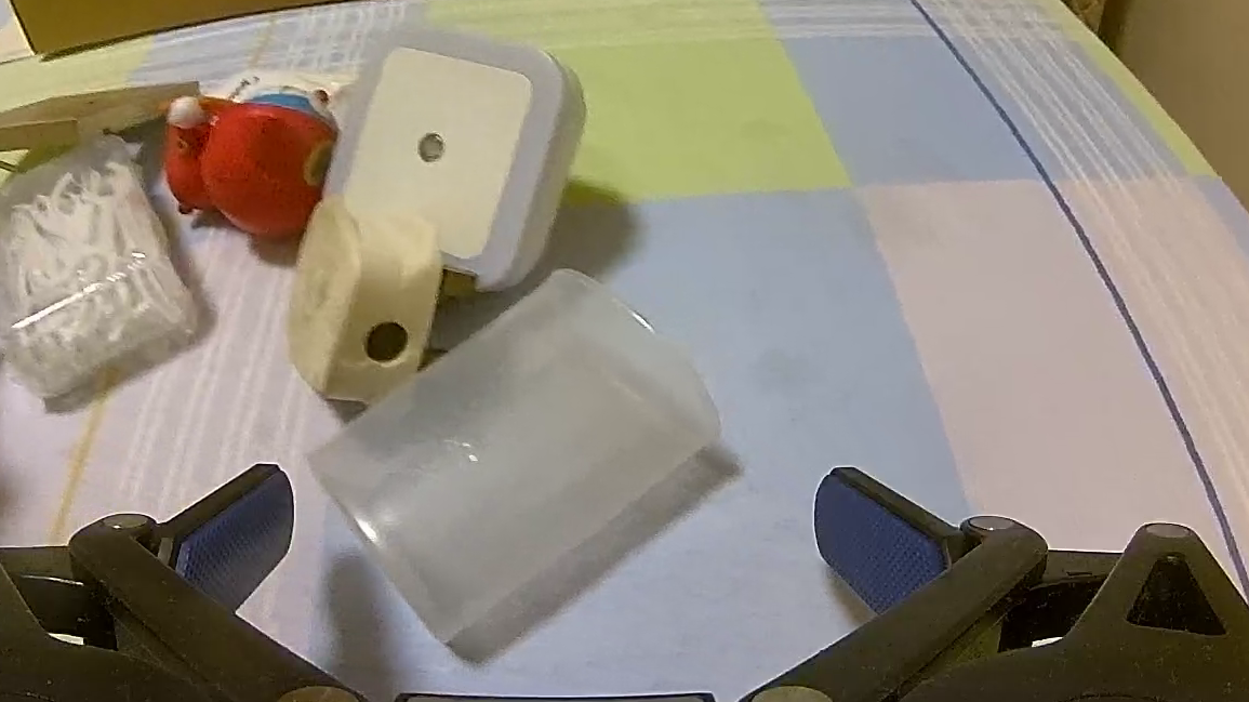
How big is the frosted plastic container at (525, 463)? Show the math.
Actual span ~ 7.5 cm
Edges: (374, 552), (662, 337)
Apparent span = sqrt((662 - 374)**2 + (552 - 337)**2) = 359 px
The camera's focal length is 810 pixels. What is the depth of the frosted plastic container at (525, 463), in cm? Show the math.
Distance = focal length * actual span / apparent span = 810 * 7.5 / 359 = 16.9 cm
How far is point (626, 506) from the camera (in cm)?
15.8
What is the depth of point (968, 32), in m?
0.307
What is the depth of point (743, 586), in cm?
15.7
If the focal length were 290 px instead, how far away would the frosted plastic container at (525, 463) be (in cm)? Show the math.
Distance = focal length * actual span / apparent span = 290 * 7.5 / 359 = 6.1 cm
